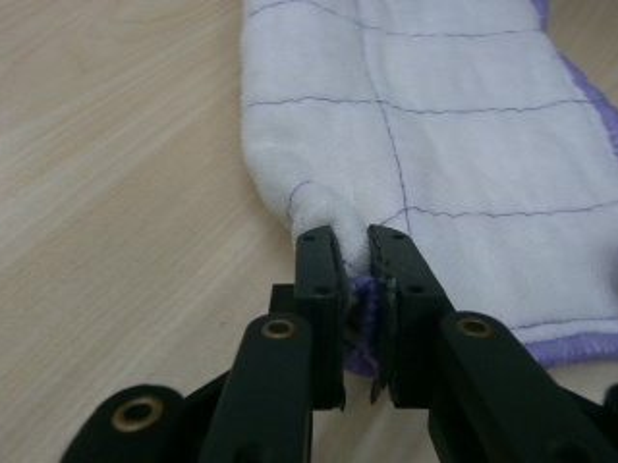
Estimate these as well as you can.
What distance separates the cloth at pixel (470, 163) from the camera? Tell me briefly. Roughly 0.138 meters.
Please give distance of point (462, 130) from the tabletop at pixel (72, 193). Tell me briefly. That's roughly 0.134 meters.
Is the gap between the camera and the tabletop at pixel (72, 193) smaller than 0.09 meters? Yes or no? No
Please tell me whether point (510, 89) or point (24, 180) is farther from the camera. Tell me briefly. The farther one is point (510, 89).
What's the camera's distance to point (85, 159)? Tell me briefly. It's 0.144 meters away.
